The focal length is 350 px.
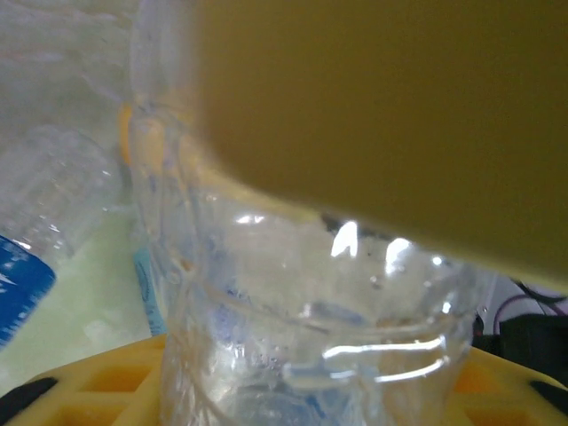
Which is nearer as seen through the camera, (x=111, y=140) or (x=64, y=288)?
(x=64, y=288)

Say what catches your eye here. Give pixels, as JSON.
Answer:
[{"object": "clear plastic bottle", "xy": [311, 311]}]

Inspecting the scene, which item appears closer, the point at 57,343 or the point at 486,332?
the point at 57,343

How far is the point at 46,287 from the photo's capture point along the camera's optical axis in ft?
0.576

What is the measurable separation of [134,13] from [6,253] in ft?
0.861

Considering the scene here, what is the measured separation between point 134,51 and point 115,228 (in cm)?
16.4

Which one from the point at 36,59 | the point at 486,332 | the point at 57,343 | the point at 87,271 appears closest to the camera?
the point at 57,343

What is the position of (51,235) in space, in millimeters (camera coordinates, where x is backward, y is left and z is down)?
(-234, 158, 16)

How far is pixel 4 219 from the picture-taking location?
22.2 centimetres

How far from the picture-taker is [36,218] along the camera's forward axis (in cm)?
23.2

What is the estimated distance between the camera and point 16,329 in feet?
0.543

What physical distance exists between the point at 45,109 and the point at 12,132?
29 mm

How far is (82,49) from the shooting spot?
0.937 feet

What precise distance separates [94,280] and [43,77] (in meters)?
0.159

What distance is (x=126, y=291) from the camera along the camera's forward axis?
0.823 ft

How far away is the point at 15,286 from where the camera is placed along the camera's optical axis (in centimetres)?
16.7

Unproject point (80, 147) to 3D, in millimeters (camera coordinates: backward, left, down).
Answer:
(-262, 154, -49)

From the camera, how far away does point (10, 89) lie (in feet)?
0.805
